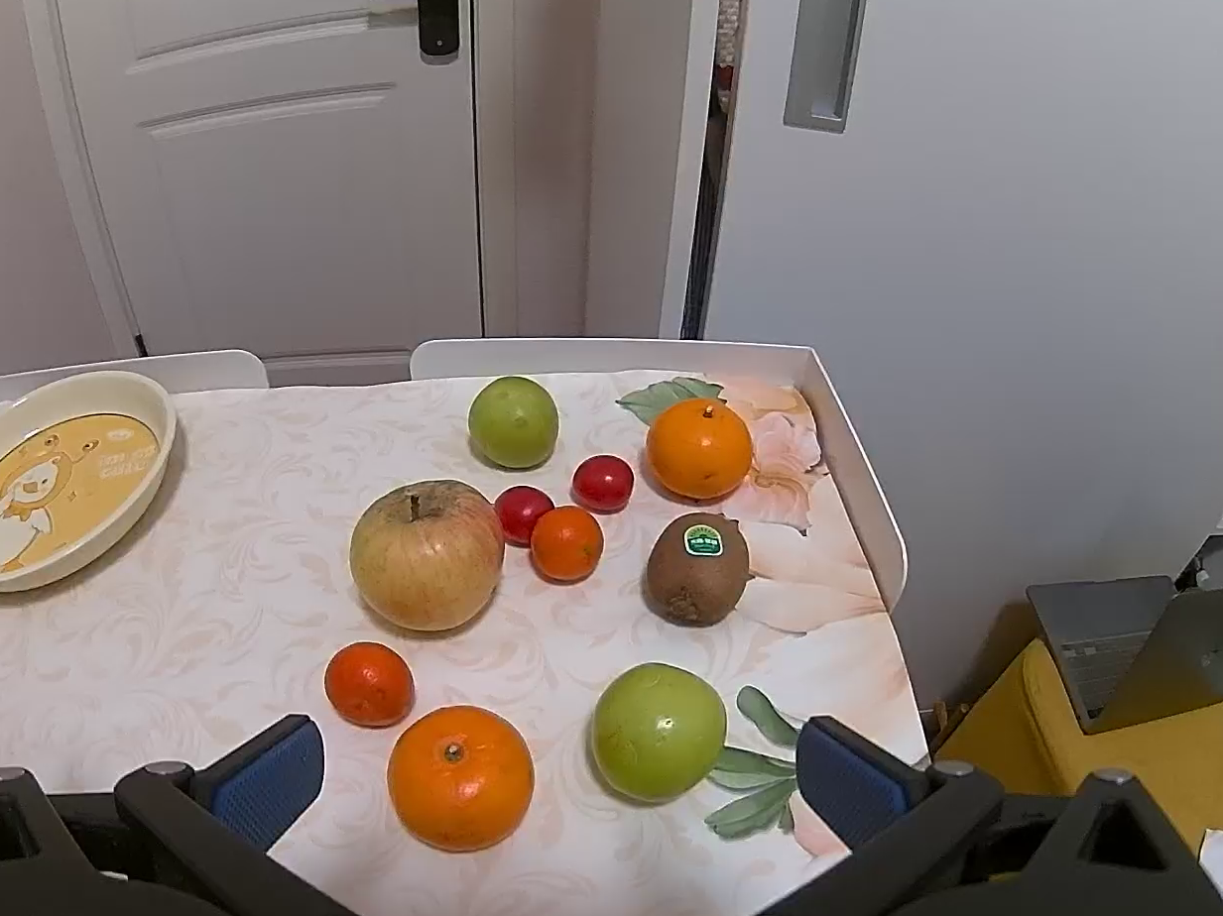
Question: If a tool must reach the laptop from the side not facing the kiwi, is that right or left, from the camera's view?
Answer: right

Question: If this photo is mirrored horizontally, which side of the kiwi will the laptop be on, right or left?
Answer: left

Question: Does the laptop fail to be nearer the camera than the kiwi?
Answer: yes

